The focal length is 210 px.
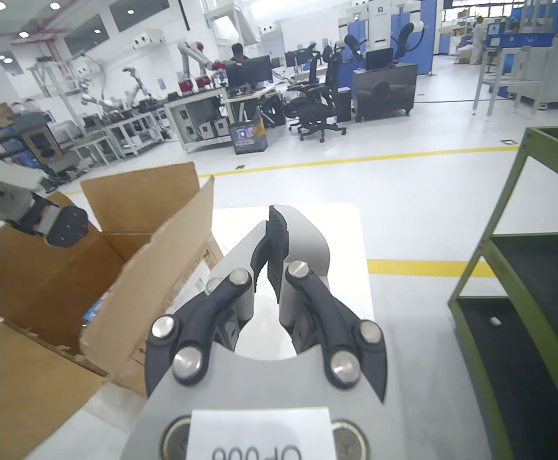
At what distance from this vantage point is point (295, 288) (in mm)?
78

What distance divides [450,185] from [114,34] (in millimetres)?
7407

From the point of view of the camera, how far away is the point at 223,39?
4.420 metres

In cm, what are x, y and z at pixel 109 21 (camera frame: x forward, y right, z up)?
(450.2, -390.3, 481.4)

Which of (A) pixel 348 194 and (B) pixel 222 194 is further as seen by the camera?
(B) pixel 222 194

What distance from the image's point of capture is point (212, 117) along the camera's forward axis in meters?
3.627

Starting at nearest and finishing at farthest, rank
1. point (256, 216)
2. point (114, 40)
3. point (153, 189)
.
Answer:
point (153, 189)
point (256, 216)
point (114, 40)

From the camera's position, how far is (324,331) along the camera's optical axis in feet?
0.214

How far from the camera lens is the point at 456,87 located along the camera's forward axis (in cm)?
346.9

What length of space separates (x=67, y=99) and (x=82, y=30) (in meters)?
2.072

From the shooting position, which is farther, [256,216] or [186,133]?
[186,133]

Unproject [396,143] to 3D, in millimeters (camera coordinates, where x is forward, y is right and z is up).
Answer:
(2311, 1413, 902)

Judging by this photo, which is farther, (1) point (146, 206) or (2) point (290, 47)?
(2) point (290, 47)

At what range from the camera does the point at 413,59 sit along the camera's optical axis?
4149 millimetres

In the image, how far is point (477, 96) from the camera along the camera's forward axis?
2457 millimetres

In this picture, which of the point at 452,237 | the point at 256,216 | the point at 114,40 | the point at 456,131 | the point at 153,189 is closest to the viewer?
the point at 153,189

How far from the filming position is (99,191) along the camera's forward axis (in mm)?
403

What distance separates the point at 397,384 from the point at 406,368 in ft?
0.231

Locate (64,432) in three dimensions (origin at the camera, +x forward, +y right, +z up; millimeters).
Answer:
(299, -351, -356)

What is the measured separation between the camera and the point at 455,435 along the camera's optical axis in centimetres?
57.2

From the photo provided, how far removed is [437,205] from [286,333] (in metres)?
1.562

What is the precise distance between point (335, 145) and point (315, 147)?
10.47 inches

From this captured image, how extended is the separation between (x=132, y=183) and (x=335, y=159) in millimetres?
2252
